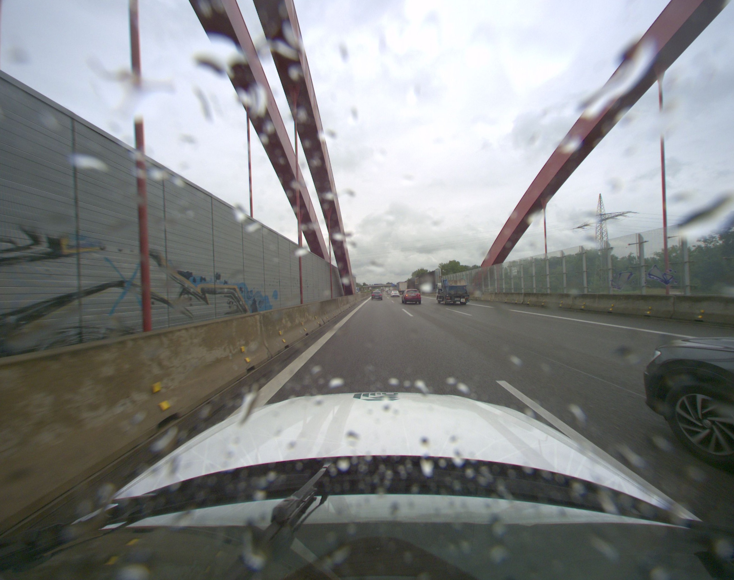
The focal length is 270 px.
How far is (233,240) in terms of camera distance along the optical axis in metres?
10.0

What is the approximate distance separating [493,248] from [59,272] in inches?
1415

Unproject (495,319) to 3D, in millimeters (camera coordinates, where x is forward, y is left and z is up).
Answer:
(13575, -6102, -1508)

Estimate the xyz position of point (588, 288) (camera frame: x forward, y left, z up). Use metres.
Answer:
(18.16, -14.33, 0.01)

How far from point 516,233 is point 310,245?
72.1 feet

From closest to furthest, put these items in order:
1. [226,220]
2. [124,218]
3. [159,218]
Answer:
1. [124,218]
2. [159,218]
3. [226,220]

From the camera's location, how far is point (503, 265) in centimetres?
3016

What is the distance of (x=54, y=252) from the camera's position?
175 inches

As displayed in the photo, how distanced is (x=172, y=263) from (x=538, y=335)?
10.8m

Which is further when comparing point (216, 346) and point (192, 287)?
point (192, 287)

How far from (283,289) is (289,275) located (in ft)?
4.48

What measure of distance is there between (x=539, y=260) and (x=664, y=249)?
10.1 metres

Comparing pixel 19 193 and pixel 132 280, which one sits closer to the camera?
pixel 19 193

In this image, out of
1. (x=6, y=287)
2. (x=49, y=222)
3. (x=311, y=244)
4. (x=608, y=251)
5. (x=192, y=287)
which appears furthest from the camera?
(x=311, y=244)

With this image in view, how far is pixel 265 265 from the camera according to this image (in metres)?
12.8

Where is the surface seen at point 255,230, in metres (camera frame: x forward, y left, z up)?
(11.95, 5.07, 2.47)

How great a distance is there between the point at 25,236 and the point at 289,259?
40.8 ft

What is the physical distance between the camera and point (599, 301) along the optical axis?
15788 millimetres

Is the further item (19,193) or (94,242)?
(94,242)

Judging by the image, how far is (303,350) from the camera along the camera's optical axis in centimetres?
693

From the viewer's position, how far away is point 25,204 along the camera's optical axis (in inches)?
160

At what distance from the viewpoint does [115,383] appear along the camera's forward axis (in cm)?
264

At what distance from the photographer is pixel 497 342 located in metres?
7.73
